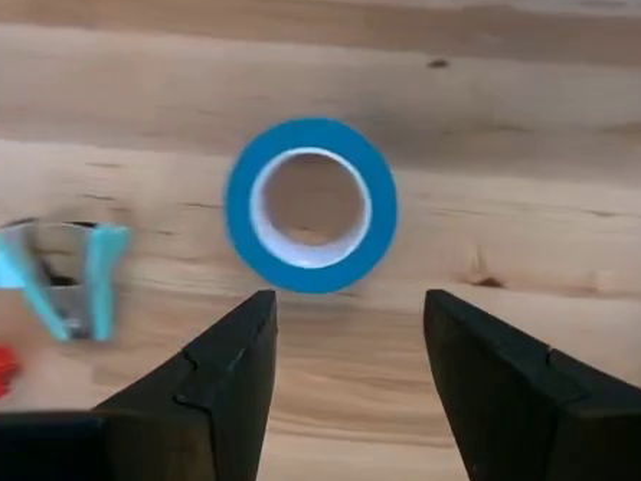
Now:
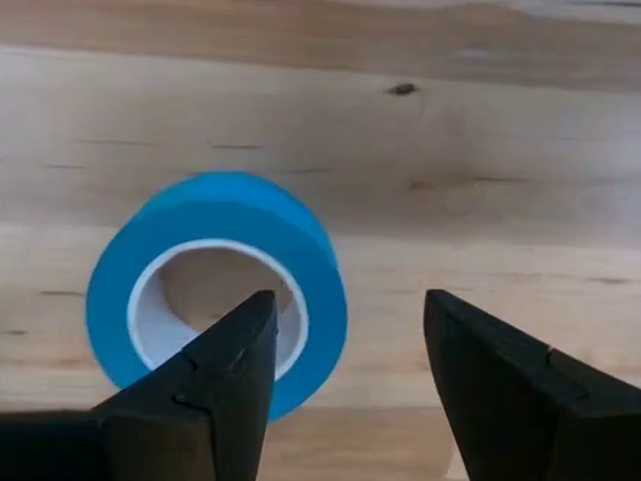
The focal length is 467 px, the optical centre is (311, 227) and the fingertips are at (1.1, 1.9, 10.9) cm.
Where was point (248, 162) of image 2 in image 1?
[333, 111]
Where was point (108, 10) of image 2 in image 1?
[244, 13]
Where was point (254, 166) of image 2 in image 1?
[337, 114]
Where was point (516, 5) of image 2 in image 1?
[516, 5]
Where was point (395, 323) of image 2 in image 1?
[432, 239]
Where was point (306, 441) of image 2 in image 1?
[363, 338]
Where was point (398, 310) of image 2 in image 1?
[435, 228]
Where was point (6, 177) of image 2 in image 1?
[171, 120]
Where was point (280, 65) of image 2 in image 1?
[355, 48]
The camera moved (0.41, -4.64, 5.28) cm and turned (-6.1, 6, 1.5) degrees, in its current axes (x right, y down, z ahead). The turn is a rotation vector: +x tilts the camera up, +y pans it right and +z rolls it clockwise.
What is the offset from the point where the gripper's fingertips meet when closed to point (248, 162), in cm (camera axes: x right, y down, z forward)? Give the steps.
Match in image 1: (333, 111)
Lens distortion: small
Corrected for the turn = (333, 111) rotated by (6.1, -6, -1.5) degrees = (280, 56)
Shift in y = 56 − 162 = -106 px
Pixels from centre = 56 − 227 = -171 px
Depth = (focal length × move down − pixels from centre × move ahead) ÷ shift = (467 × (-4.64) − (-171) × 5.28) ÷ (-106) = (-2166.88 − (-902.88)) ÷ (-106) = -1264 ÷ (-106) = 11.9 cm
Right of the camera = (x − centre x) × depth ÷ focal length = (248 − 311) × 11.9 ÷ 467 = -1.6 cm
Down from the camera = (y − centre y) × depth ÷ focal length = (162 − 227) × 11.9 ÷ 467 = -1.7 cm
From the fingertips = (right, down, depth) − fingertips = (-1.6, -1.7, 11.9) − (1.1, 1.9, 10.9) = (-2.7, -3.6, 1.0) cm
Is that point where the fingertips would close? no
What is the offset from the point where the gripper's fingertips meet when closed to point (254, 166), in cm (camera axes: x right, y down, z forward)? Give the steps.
Match in image 1: (337, 114)
Lens distortion: small
Corrected for the turn = (337, 114) rotated by (6.1, -6, -1.5) degrees = (284, 60)
Shift in y = 60 − 166 = -106 px
Pixels from centre = 60 − 227 = -167 px
Depth = (focal length × move down − pixels from centre × move ahead) ÷ shift = (467 × (-4.64) − (-167) × 5.28) ÷ (-106) = (-2166.88 − (-881.76)) ÷ (-106) = -1285.12 ÷ (-106) = 12.1 cm
Right of the camera = (x − centre x) × depth ÷ focal length = (254 − 311) × 12.1 ÷ 467 = -1.5 cm
Down from the camera = (y − centre y) × depth ÷ focal length = (166 − 227) × 12.1 ÷ 467 = -1.6 cm
From the fingertips = (right, down, depth) − fingertips = (-1.5, -1.6, 12.1) − (1.1, 1.9, 10.9) = (-2.6, -3.5, 1.2) cm
Is that point where the fingertips would close? no
